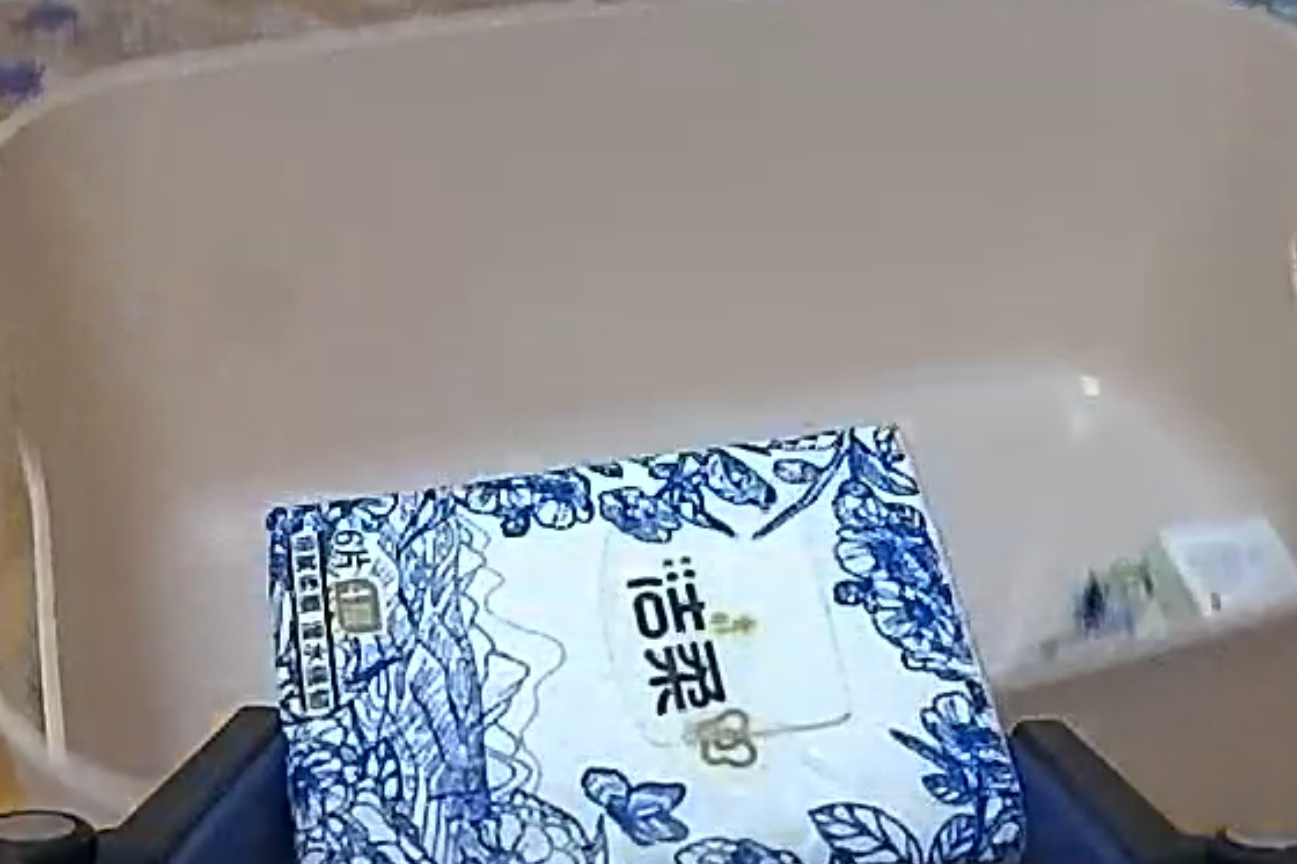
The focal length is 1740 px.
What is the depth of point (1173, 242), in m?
0.42
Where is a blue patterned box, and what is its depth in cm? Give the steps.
Pixel: (624, 721)
Endpoints: (291, 769), (981, 674)
Apparent span = sqrt((981 - 291)^2 + (769 - 674)^2) = 697 px
True span ≈ 5.6 cm
Distance from the camera = focal length * true span / apparent span = 1740 * 5.6 / 697 = 14.0 cm
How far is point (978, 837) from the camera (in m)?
0.13
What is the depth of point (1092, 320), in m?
0.43
